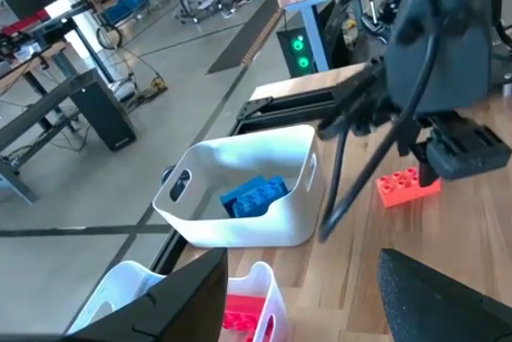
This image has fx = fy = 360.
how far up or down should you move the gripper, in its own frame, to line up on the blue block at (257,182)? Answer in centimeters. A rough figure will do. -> down: 8
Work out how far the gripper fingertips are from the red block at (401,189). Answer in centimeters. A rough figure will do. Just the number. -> 32
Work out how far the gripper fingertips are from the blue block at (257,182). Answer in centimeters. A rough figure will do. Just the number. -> 36
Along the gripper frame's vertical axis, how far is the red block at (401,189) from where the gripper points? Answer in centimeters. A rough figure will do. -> down: 7
